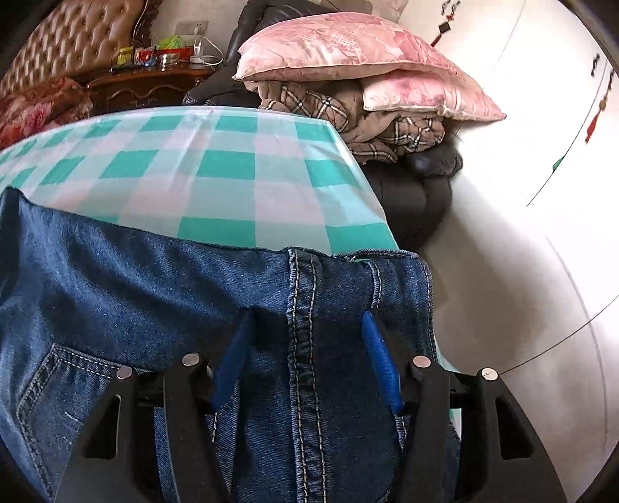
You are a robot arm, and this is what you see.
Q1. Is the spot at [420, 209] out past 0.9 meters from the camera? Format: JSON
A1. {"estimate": false}

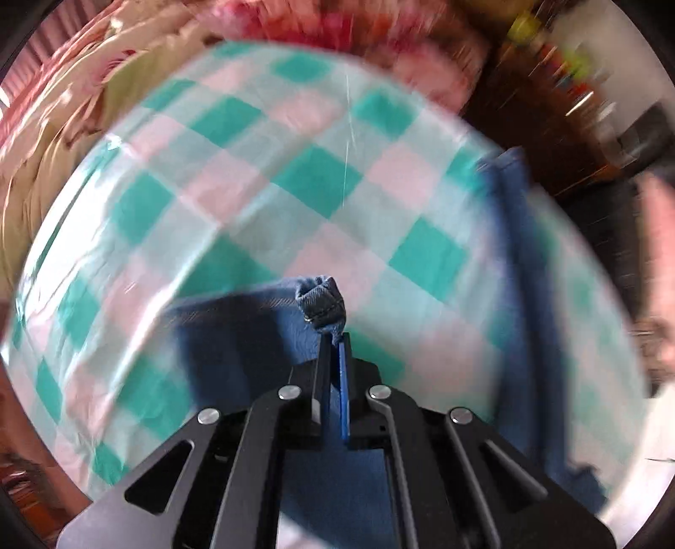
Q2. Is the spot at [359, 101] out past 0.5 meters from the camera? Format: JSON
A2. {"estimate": false}

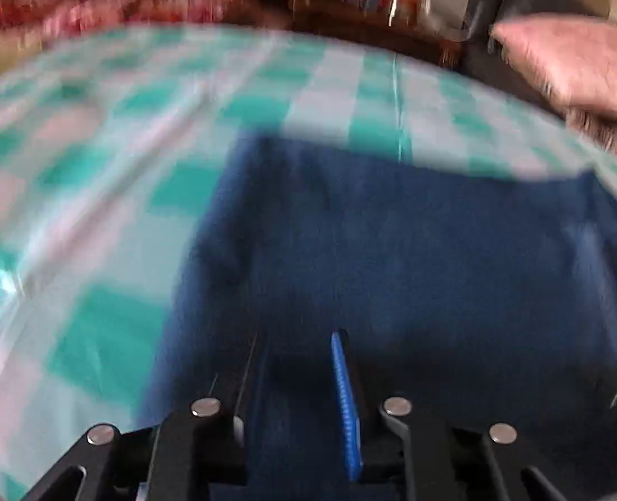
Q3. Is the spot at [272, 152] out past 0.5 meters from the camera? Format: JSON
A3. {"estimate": false}

